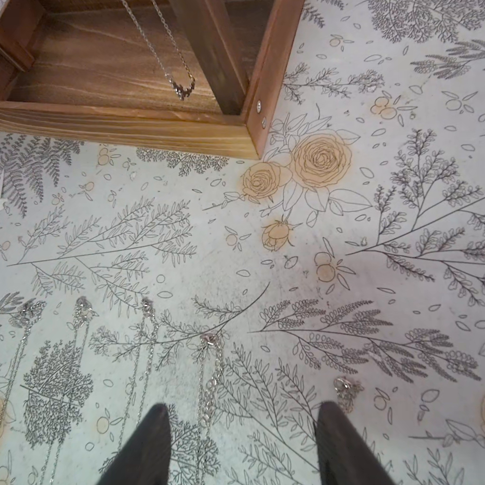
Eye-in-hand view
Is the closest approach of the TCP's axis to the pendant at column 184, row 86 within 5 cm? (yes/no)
No.
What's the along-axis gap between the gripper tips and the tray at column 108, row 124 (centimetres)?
~17.7 cm.
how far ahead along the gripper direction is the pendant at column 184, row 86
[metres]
~0.217 m.
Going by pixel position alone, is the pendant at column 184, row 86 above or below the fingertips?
Above.
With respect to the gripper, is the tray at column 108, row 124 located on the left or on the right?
Left.
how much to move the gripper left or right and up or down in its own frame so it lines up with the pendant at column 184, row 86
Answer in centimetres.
4.9 cm left and 8.1 cm up.
